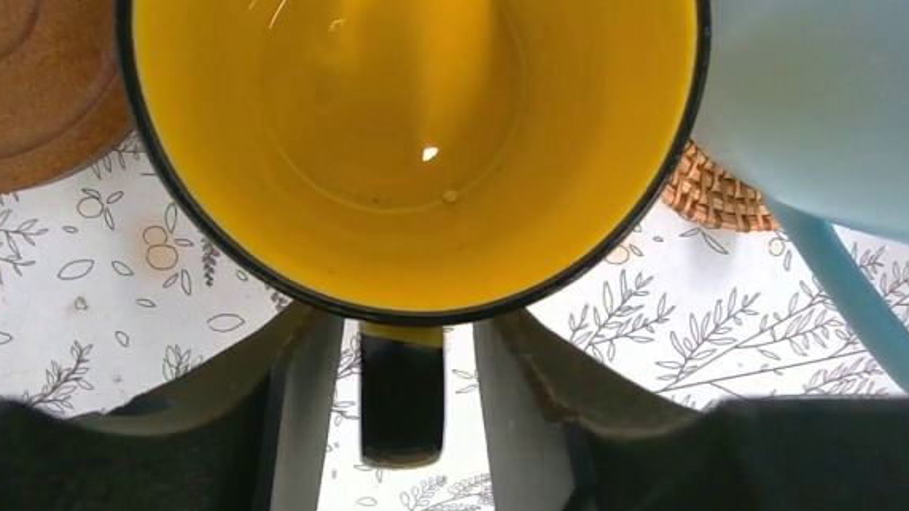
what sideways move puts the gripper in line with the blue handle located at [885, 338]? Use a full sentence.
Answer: The side-to-side move that centers the gripper on the blue handle located at [885, 338] is 11.2 cm to the right.
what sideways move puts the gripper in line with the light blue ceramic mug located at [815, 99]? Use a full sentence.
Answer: The side-to-side move that centers the gripper on the light blue ceramic mug located at [815, 99] is 8.0 cm to the right.
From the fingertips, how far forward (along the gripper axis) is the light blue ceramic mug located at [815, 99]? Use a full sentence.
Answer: For the fingertips to be even with the light blue ceramic mug located at [815, 99], the arm must advance 1.1 cm.
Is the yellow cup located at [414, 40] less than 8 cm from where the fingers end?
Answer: Yes.
